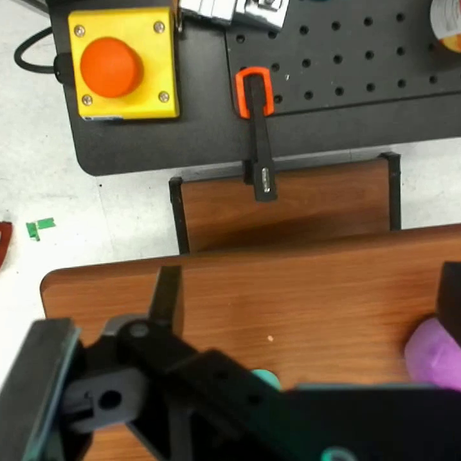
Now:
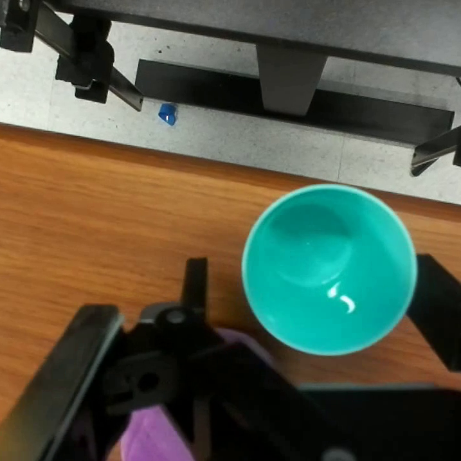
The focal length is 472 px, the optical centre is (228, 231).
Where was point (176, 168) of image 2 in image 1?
[386, 244]
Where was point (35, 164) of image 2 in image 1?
[311, 265]
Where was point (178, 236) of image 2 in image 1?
[396, 278]
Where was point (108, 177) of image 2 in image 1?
[352, 260]
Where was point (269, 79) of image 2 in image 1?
hidden
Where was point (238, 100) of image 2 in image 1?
hidden
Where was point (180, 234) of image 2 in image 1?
[397, 276]
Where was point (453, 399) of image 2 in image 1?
on the gripper
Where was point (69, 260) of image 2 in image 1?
[341, 306]
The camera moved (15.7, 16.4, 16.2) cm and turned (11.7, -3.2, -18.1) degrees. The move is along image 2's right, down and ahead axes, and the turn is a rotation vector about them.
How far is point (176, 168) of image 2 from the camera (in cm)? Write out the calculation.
Match in image 1: (386, 244)
Lens distortion: small
Without the rotation = (386, 244) rotated by (-11.7, 3.2, 18.1) degrees = (394, 399)
Disparity in y = 399 - 168 = 231 px
Pixels from centre = 399 - 231 = 168 px
Depth = (focal length * move down - pixels from centre * move ahead) / disparity = (472 * 16.4 - 168 * 16.2) / 231 = (7740.8 - 2721.6) / 231 = 5019.2 / 231 = 21.7 cm
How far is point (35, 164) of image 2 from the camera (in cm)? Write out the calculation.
Match in image 1: (311, 265)
Lens distortion: small
Without the rotation = (311, 265) rotated by (-11.7, 3.2, 18.1) degrees = (311, 394)
Disparity in x = 311 - 35 = 276 px
Pixels from centre = 311 - 228 = 83 px
Depth = (focal length * move right - pixels from centre * move ahead) / disparity = (472 * 15.7 - 83 * 16.2) / 276 = (7410.4 - 1344.6) / 276 = 6065.8 / 276 = 22.0 cm
